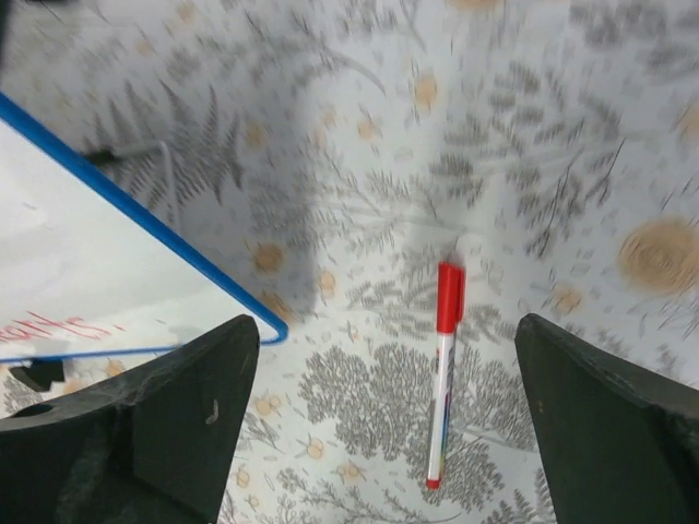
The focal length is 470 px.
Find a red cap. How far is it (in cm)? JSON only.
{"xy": [450, 292], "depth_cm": 27.2}
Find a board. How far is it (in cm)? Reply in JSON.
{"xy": [64, 277], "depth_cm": 24.1}
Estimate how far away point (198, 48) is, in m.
0.313
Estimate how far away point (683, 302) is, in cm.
24.3
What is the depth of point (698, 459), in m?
0.062
